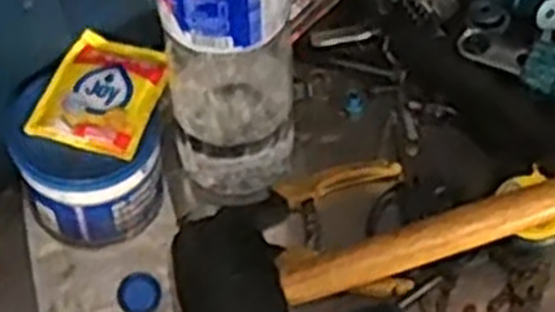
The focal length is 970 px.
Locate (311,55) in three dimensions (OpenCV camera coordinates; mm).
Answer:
(29, -85, 817)

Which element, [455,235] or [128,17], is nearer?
[455,235]

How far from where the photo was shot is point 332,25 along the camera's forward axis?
820mm

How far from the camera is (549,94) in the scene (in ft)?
2.33

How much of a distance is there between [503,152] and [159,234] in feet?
0.89

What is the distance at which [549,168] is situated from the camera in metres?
0.72

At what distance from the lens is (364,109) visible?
789mm

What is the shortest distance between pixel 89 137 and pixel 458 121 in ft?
0.96

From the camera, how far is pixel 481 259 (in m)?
0.69

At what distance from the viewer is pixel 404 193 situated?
2.426ft

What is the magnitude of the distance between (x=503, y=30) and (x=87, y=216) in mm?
348

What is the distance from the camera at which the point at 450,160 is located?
29.73 inches

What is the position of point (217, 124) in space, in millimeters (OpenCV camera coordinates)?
(-46, -25, 749)

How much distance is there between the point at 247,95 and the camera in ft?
2.46

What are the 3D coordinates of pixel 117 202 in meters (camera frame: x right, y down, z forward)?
(-0.112, 0.032, 0.675)

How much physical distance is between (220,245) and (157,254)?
7.1cm

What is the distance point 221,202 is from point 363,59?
6.86 inches

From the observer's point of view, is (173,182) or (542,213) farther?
(173,182)

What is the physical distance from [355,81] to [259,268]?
8.39 inches

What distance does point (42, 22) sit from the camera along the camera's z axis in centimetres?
66.8
